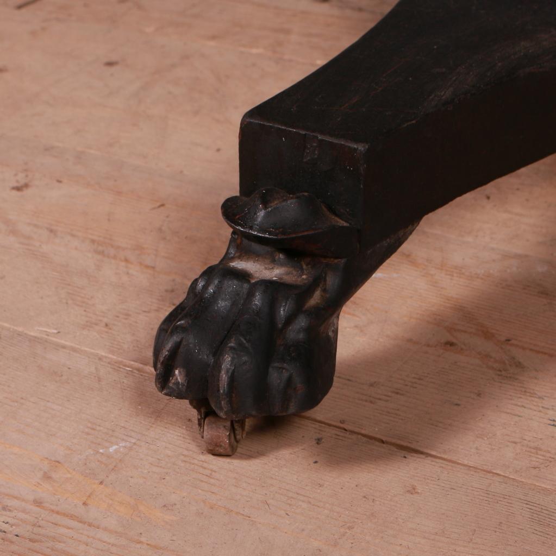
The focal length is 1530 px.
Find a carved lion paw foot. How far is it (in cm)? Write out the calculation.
Position in the image: (267, 309)
Endpoints: (205, 398), (331, 215)
Size in pixels = sqrt((331 - 205)^2 + (398 - 215)^2) = 222 px
True size: about 11.0 cm
Depth = focal length * true size / size in pixels = 1530 * 11.0 / 222 = 75.8 cm
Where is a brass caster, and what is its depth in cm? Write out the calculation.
Position in the image: (217, 430)
Endpoints: (191, 400), (236, 449)
Size in pixels = sqrt((236 - 191)^2 + (449 - 400)^2) = 67 px
True size: about 3.4 cm
Depth = focal length * true size / size in pixels = 1530 * 3.4 / 67 = 77.6 cm
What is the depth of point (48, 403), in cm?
82.8
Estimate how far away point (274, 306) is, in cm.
75.7
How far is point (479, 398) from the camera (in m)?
0.838
